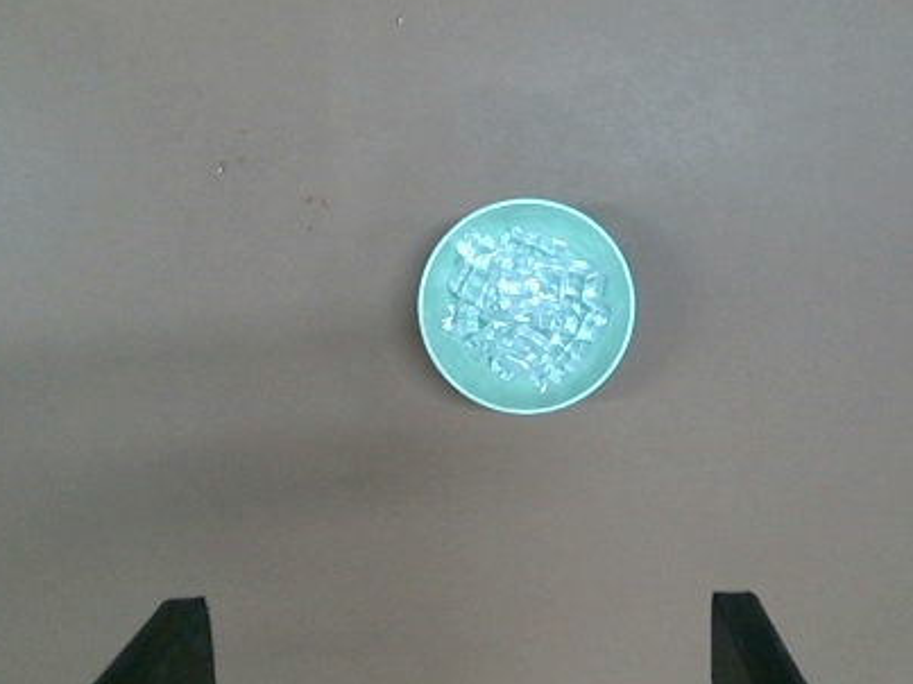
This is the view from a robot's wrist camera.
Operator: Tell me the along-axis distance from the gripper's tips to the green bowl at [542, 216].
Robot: About 40.4 centimeters, forward only.
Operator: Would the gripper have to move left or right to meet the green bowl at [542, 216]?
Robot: It's right for the green bowl at [542, 216].
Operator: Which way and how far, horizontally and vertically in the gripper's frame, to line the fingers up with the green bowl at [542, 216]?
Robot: The gripper should go 2.9 centimeters to the right and 6.2 centimeters up.
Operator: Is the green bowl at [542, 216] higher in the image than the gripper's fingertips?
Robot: Yes.
